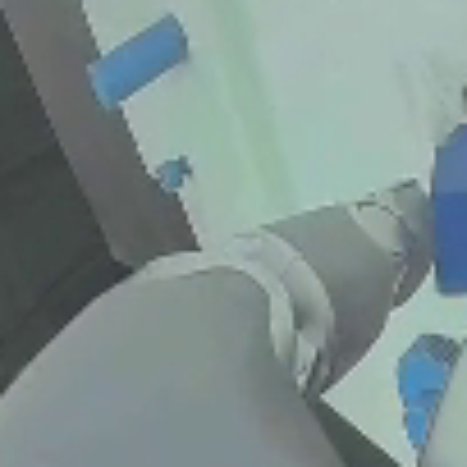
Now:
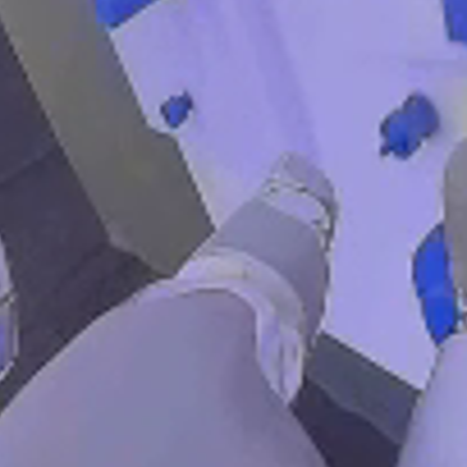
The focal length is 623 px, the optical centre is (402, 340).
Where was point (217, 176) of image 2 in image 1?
[211, 232]
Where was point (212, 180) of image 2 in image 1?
[206, 235]
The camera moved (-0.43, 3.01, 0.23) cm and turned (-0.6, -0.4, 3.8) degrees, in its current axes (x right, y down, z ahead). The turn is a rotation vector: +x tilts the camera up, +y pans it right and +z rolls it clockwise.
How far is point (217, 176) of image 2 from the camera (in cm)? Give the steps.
Same point in image 1: (211, 232)
Lens distortion: too large to triangulate
Estimated depth ≈ 35.1 cm
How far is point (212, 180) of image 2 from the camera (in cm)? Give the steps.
Same point in image 1: (206, 235)
Lens distortion: too large to triangulate
Estimated depth ≈ 36.1 cm
